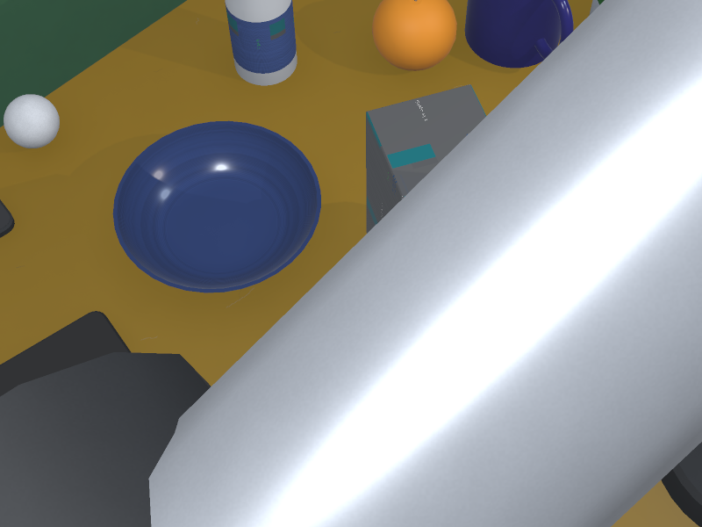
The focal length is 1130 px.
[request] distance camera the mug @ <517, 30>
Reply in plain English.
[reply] 90.3 cm.
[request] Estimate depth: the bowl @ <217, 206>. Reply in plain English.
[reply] The camera is 86.8 cm from the bowl @ <217, 206>.
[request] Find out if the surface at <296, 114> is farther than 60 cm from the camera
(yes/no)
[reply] Yes.
